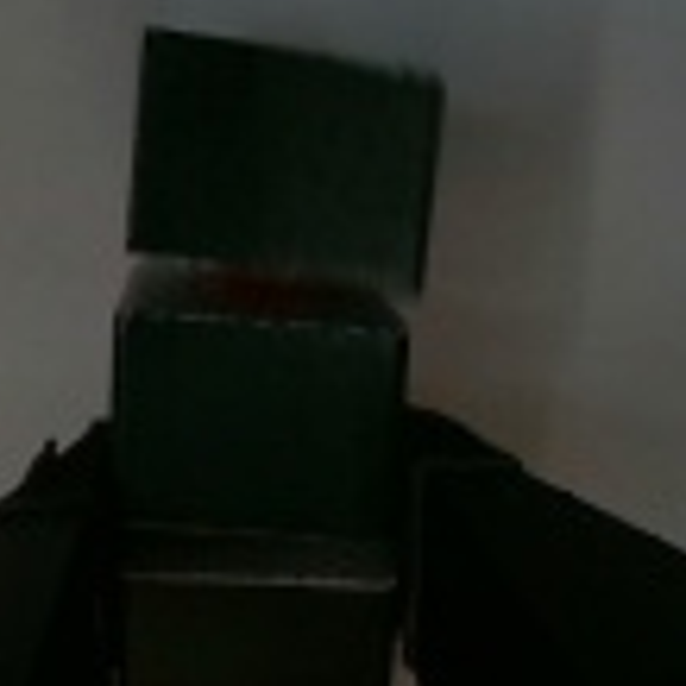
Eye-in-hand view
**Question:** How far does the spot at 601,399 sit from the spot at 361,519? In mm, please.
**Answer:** Around 79 mm, point to point.

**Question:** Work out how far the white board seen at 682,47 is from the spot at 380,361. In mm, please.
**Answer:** The distance is about 78 mm.

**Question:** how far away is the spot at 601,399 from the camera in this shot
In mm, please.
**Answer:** Around 184 mm.

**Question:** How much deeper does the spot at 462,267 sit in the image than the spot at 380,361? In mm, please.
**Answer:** About 63 mm further away.

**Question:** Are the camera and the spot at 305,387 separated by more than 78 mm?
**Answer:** Yes.

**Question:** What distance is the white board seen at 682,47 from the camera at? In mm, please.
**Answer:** Close to 164 mm.

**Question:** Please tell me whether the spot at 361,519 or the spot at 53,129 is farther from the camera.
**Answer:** The spot at 53,129 is farther.

